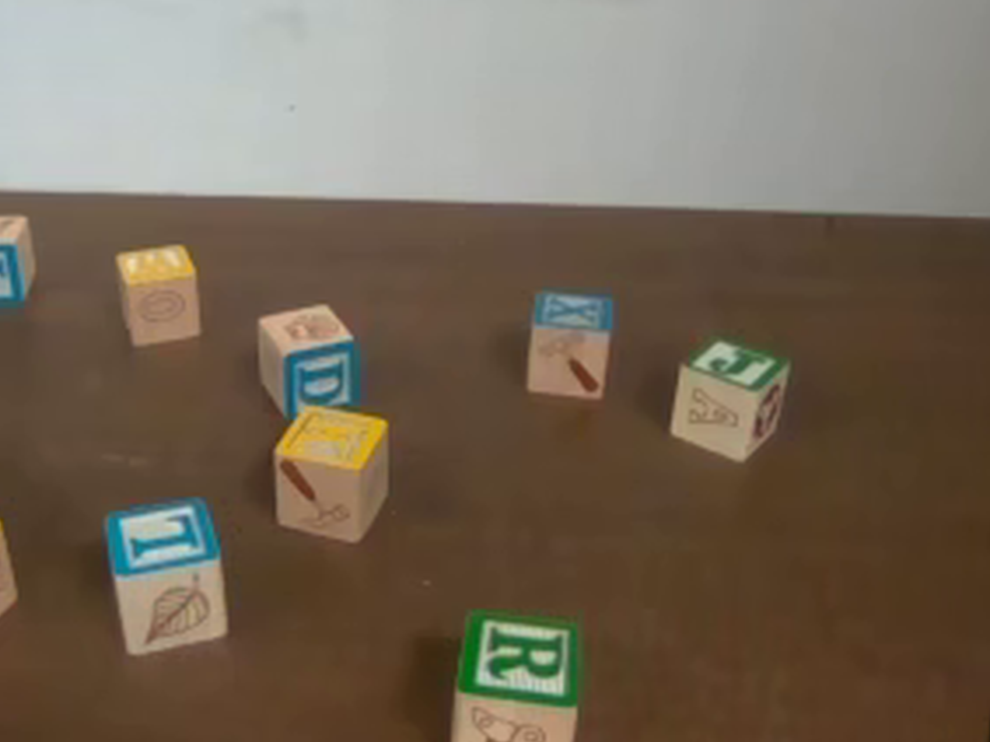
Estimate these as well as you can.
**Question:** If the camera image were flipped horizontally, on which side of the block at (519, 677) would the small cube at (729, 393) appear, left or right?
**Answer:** left

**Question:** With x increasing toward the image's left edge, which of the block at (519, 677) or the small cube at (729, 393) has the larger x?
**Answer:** the block

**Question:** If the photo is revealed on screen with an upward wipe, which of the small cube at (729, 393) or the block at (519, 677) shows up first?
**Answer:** the block

